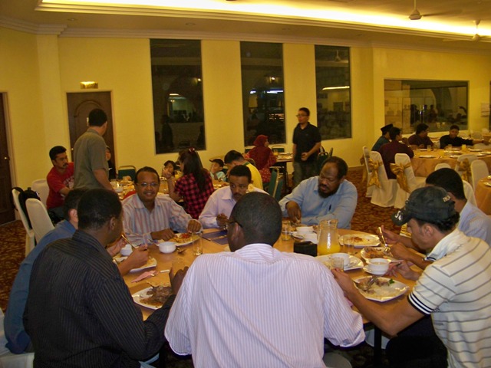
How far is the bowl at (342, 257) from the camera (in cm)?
237.0
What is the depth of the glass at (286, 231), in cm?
298.0
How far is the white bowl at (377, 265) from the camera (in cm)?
226.0
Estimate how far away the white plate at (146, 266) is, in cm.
257.0
